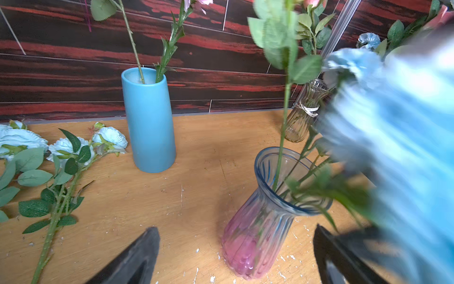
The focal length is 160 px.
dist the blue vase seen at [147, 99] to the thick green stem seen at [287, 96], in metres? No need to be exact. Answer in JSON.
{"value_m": 0.24}
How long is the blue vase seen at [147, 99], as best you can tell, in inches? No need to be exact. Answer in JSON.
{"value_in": 9}
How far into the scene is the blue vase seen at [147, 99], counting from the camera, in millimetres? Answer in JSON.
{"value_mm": 284}
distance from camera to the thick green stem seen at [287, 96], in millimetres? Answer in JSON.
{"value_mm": 203}
